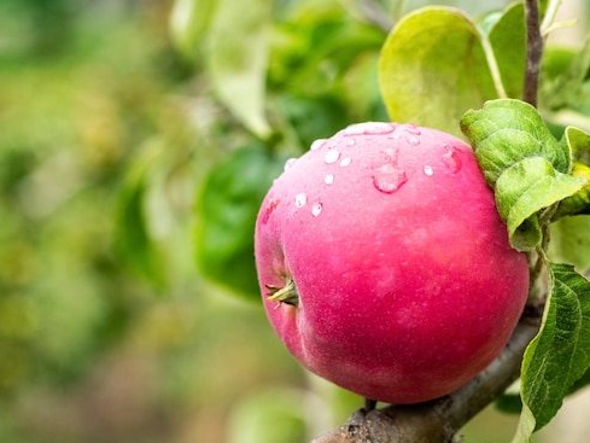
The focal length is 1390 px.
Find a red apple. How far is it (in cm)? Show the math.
Pixel: (390, 262)
Edge pixels: (325, 141), (455, 388)
Size in pixels = √((455 − 325)² + (388 − 141)²) = 279 px
Actual size ≈ 6.8 cm
Distance = focal length × actual size / size in pixels = 1390 × 6.8 / 279 = 33.9 cm
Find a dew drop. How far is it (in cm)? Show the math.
Pixel: (371, 128)
Edge pixels: (344, 130), (393, 127)
Size in pixels = √((393 − 344)² + (130 − 127)²) = 49 px
Actual size ≈ 1.3 cm
Distance = focal length × actual size / size in pixels = 1390 × 1.3 / 49 = 36.9 cm
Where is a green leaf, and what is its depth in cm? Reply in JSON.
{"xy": [559, 349], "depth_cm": 33.8}
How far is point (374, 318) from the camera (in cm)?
33.7
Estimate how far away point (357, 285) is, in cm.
33.5
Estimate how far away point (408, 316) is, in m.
0.337
